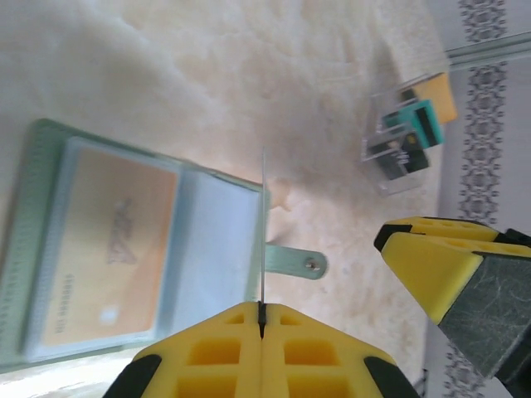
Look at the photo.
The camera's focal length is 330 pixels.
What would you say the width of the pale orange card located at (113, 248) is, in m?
0.052 metres

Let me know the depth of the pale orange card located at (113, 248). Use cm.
15.7 centimetres

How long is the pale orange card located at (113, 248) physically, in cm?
8.8 centimetres

